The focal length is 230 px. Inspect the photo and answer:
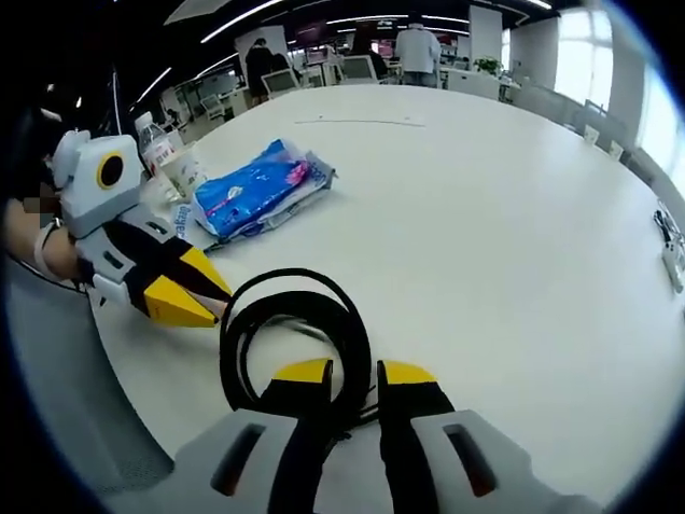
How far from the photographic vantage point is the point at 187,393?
4.73 inches

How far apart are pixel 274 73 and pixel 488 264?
304.7 cm

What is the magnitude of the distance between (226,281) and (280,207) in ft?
0.295

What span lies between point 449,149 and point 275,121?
461mm

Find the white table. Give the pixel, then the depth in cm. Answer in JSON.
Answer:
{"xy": [481, 213], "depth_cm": 19.5}

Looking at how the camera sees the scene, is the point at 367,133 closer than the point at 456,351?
No

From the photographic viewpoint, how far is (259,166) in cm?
24.9

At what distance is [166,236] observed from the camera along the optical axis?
137 millimetres

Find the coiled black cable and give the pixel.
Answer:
(299, 336)

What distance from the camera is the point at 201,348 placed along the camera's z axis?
145 mm

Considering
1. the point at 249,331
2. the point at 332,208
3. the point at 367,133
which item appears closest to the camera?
the point at 249,331

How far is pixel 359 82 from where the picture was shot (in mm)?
2039

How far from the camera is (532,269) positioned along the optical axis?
146 millimetres

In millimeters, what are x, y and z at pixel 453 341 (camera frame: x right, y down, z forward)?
(72, 54, 127)

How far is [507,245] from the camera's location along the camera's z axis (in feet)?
0.548

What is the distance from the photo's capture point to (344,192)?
242 mm

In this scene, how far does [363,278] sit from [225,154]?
438 mm

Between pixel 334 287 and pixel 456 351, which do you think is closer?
pixel 456 351

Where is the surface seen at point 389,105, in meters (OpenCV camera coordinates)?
(0.119, -0.400, 0.491)

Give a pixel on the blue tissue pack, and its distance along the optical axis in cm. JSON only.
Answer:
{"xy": [262, 188], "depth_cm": 23.3}

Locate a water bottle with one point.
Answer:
[152, 143]
